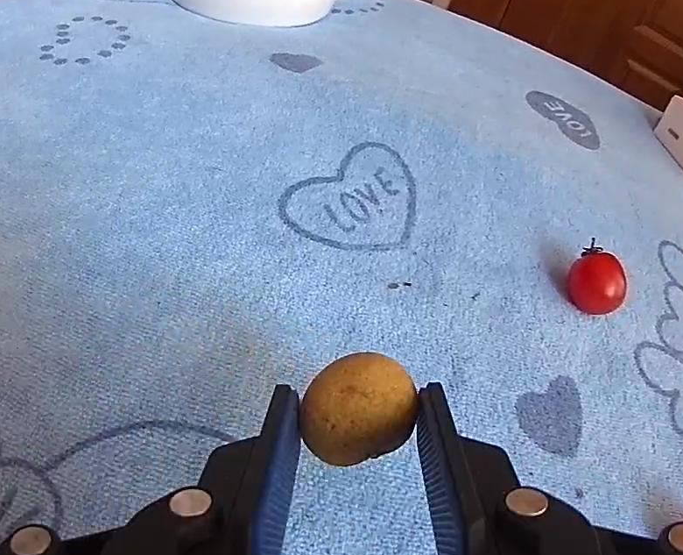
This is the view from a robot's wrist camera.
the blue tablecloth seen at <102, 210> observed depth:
19.3 centimetres.
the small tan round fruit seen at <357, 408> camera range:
11.4 centimetres.
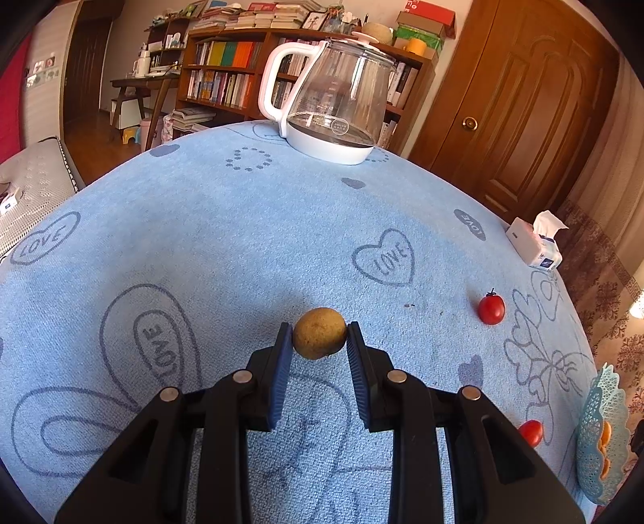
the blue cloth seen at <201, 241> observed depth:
16.4 centimetres.
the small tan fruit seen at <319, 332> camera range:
11.4 centimetres.
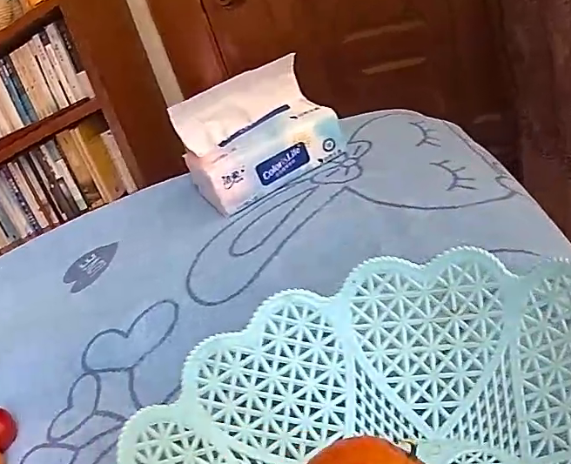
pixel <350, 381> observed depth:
22.0 centimetres.
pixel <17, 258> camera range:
59.9 centimetres.
